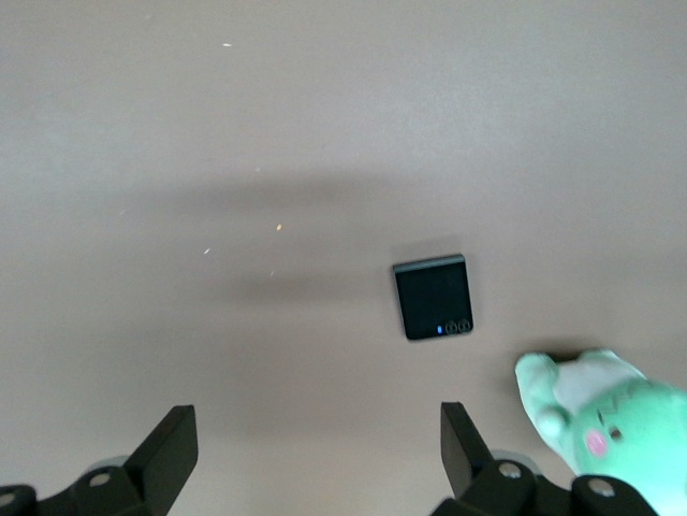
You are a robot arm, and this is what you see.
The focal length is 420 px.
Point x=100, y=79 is 0.0 centimeters above the table.
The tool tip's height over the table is 27.5 centimeters.
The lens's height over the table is 41.7 centimeters.
